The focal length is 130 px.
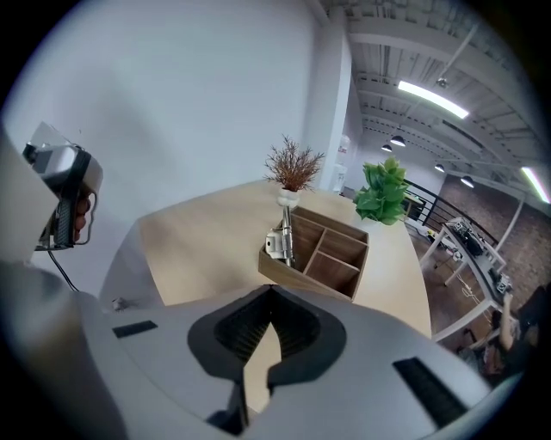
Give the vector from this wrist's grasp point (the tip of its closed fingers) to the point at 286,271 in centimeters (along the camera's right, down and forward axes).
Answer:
(3.1, 4.4, 13.0)

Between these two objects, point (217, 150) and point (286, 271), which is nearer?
point (286, 271)

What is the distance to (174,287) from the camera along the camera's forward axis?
0.738 ft

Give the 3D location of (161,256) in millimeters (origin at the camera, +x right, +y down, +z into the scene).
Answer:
(-305, 98, 283)

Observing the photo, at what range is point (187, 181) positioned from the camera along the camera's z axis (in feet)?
1.788

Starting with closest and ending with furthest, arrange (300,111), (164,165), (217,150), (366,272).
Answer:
(366,272), (164,165), (217,150), (300,111)

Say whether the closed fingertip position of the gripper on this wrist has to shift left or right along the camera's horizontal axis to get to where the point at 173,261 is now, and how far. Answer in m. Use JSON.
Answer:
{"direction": "left", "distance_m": 0.251}

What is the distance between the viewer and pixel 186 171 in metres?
0.521

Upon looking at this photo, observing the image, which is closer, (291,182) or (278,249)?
(278,249)

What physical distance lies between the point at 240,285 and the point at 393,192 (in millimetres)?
473

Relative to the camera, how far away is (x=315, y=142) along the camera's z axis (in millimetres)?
1196

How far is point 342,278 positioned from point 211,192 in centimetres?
70.0

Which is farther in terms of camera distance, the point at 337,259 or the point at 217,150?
the point at 217,150

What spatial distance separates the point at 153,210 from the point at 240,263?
0.495 m

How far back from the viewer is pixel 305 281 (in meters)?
0.217

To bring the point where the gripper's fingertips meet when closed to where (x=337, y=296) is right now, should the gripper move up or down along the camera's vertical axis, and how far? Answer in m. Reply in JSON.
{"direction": "down", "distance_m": 0.071}

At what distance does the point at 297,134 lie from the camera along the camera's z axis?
3.534 ft

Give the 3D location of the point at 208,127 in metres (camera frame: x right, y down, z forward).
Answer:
(-0.310, -0.445, 0.505)

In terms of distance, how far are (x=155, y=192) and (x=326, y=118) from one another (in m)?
1.491

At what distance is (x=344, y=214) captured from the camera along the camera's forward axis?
576 mm

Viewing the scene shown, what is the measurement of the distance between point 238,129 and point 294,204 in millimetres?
534

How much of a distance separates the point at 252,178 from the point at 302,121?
31.27 inches

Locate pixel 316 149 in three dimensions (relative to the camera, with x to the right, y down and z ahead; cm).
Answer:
(44.5, -75.1, 122.6)

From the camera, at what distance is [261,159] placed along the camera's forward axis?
874 millimetres

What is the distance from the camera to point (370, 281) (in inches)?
10.90

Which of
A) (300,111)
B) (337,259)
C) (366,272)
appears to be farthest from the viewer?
(300,111)

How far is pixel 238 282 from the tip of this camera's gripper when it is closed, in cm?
19.2
